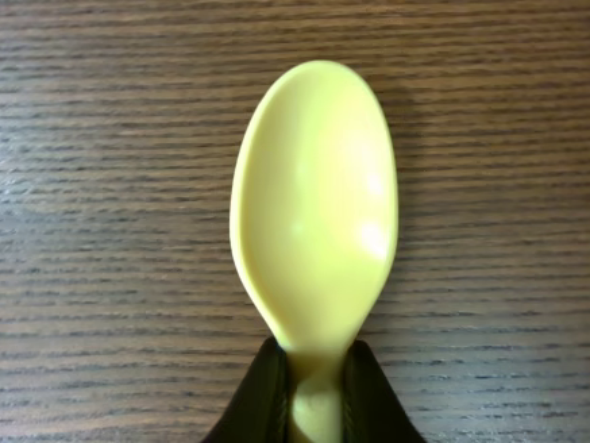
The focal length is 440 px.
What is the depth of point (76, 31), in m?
0.089
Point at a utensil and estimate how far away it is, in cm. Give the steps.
Location: (313, 187)
Edge pixels: (232, 246), (392, 256)
Apparent span = √((392 − 232)² + (256 − 246)²) = 160 px
Real span ≈ 3.2 cm
Distance = focal length × real span ÷ apparent span = 440 × 3.2 ÷ 160 = 8.8 cm
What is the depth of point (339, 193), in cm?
8.8
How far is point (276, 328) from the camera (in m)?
0.086
